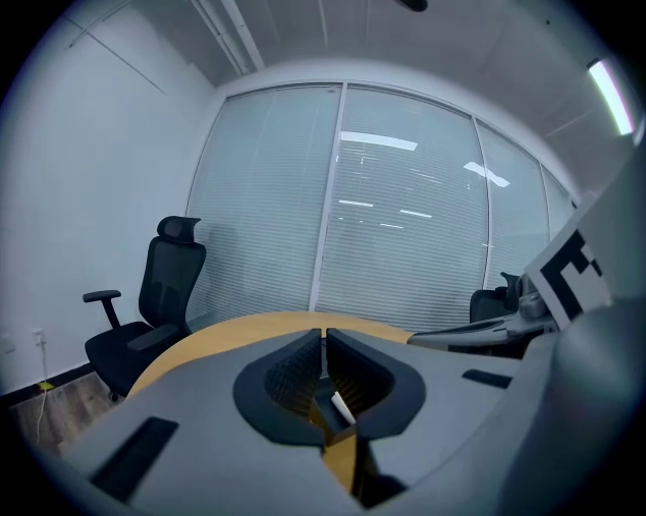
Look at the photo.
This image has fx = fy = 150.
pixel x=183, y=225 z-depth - 70.1 cm.
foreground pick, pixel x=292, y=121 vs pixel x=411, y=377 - Pixel x=411, y=377.
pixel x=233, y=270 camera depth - 90.4 cm.
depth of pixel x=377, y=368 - 6.0 cm.
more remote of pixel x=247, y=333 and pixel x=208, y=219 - Pixel x=208, y=219.
